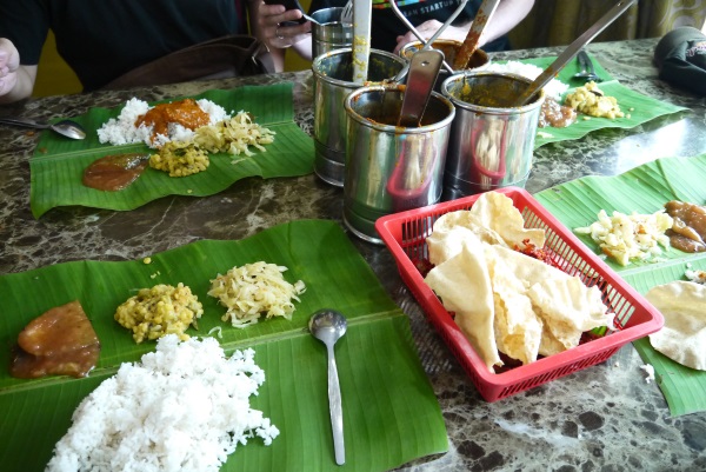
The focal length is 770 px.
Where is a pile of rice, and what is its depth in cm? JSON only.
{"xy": [144, 132], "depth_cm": 99.5}
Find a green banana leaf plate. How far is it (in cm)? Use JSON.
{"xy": [157, 184], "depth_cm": 92.2}
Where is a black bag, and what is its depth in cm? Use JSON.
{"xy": [201, 62], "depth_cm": 117.9}
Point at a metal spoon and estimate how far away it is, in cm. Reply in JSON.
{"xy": [328, 337], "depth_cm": 72.6}
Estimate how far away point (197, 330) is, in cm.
73.9
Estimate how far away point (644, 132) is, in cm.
105.4
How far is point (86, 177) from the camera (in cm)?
92.6
